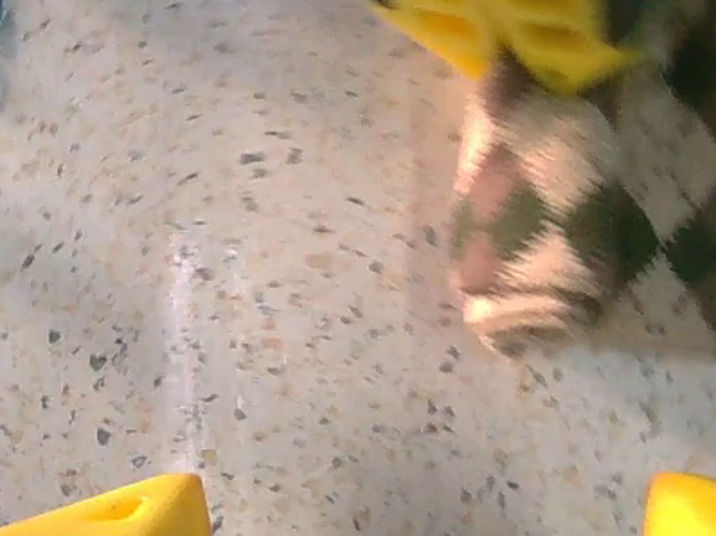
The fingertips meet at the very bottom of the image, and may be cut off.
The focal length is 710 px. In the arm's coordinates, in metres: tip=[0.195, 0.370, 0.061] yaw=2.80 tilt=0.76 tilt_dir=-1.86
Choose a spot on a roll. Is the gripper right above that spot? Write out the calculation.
Roll: at (533, 218)
Spot straight below the gripper: (440, 495)
Gap right in the picture ≈ 0.019 m
Gap up in the picture ≈ 0.048 m
Picture right, in the arm's axes = (cos(yaw), sin(yaw)) = (cos(2.80), sin(2.80)) = (-0.942, 0.335)
Picture up, in the arm's axes = (-sin(yaw), cos(yaw)) = (-0.335, -0.942)
Move = gap right × picture right + gap up × picture up = 0.019 × (-0.942, 0.335) + 0.048 × (-0.335, -0.942) = (-0.034, -0.039) m
Target = tip + move = (0.195, 0.370) + (-0.034, -0.039) = (0.161, 0.331) m
Length of the move = √((-0.034)² + (-0.039)²) = 0.052 m
Lined up (within 0.02 m)? 0.052 ≥ 0.02, so no
